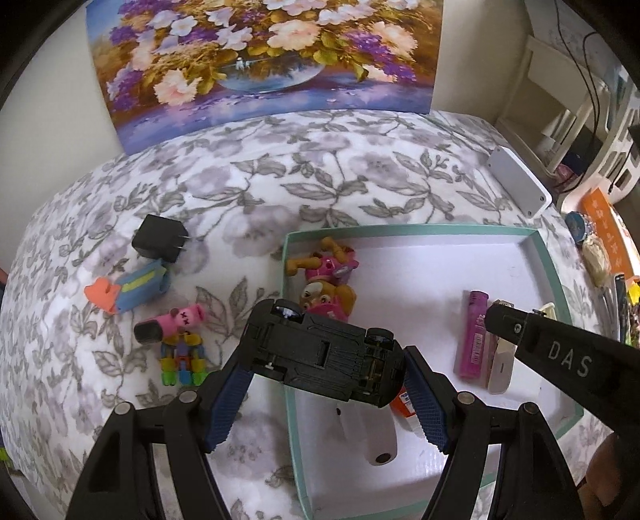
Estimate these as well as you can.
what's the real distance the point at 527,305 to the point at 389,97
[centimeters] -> 38.0 cm.
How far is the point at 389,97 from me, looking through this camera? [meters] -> 0.324 m.
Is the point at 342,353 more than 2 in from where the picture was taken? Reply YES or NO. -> YES.
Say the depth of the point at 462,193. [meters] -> 0.264 m.
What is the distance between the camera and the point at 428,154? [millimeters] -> 285 mm.
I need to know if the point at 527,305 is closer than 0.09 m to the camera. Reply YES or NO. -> NO.
